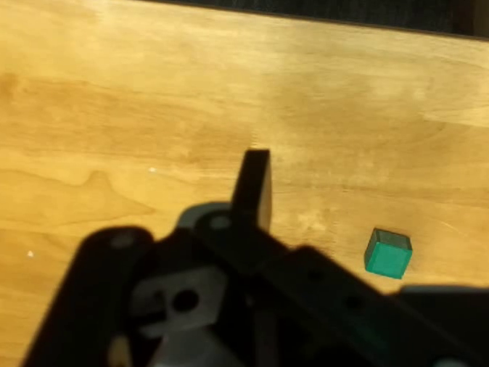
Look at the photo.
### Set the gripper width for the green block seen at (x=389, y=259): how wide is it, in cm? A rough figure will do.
4

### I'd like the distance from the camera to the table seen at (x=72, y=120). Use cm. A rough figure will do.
47

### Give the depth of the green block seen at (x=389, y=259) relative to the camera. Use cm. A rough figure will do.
48

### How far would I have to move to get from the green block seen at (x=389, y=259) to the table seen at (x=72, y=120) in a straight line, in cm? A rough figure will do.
31

